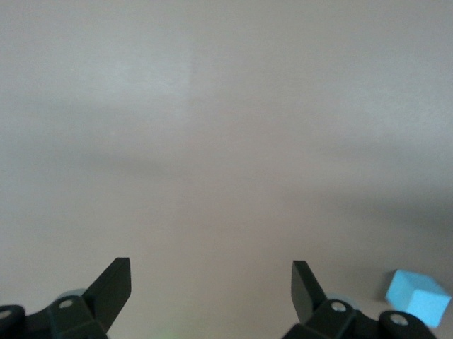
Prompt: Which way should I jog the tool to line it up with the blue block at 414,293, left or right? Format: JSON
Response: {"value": "right"}

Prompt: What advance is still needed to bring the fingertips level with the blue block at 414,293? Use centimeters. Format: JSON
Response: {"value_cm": 26.1}

